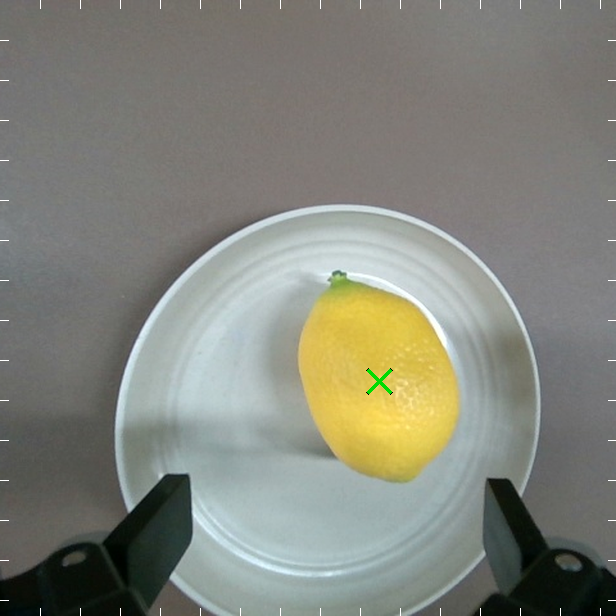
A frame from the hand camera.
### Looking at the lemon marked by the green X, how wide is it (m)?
About 0.069 m across.

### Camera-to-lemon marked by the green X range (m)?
I'd say 0.183 m.

